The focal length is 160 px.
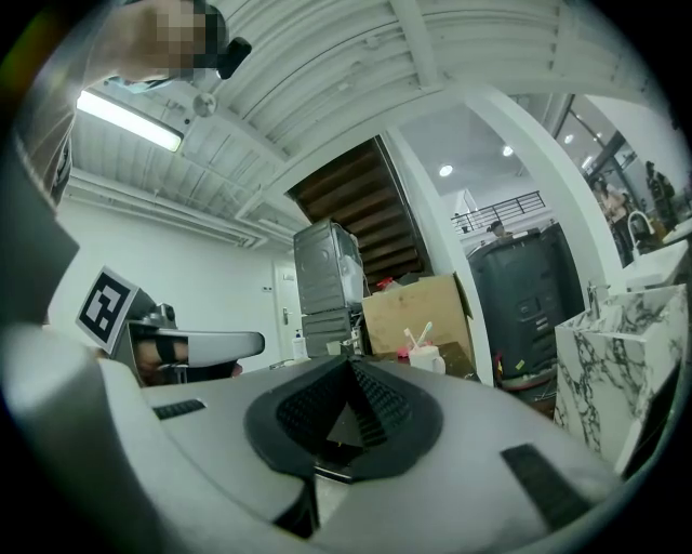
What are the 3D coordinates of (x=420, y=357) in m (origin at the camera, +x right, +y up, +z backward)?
(0.191, -0.216, -0.384)

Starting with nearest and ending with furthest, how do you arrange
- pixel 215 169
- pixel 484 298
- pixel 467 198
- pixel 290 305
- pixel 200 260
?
pixel 484 298, pixel 215 169, pixel 200 260, pixel 290 305, pixel 467 198

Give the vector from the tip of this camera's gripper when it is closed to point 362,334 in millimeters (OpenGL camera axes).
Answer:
(93, -281, -783)

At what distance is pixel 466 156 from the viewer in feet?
10.789

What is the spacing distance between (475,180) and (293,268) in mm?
5864

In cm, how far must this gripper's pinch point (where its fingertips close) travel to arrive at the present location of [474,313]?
101.1

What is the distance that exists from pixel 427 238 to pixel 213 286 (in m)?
3.019

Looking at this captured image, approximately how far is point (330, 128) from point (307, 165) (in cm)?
44.5

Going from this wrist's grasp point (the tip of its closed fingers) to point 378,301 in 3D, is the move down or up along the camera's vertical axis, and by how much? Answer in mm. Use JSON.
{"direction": "down", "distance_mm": 88}

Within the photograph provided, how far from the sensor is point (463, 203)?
4647 mm

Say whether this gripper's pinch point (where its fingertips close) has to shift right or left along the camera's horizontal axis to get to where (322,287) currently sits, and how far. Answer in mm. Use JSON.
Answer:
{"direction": "left", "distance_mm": 202}

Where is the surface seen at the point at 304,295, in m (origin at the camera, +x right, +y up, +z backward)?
(-0.391, -0.184, -1.447)

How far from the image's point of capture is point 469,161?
346.9 cm

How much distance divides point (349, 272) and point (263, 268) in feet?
6.951

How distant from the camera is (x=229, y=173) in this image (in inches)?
59.41

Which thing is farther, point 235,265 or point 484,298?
point 235,265

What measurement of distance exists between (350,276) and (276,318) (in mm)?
2071

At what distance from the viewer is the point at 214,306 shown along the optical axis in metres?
1.951

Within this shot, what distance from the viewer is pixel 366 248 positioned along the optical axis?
253.3 centimetres

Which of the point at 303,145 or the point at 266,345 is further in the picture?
the point at 266,345

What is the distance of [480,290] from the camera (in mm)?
987

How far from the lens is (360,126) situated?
116.4 centimetres

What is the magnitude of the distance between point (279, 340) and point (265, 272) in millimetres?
1269

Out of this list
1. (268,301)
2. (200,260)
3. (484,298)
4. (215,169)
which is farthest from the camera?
(268,301)

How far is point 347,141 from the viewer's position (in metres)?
1.306

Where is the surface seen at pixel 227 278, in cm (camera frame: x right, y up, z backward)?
(-186.9, -4.5, -221.7)

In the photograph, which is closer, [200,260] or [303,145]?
[303,145]
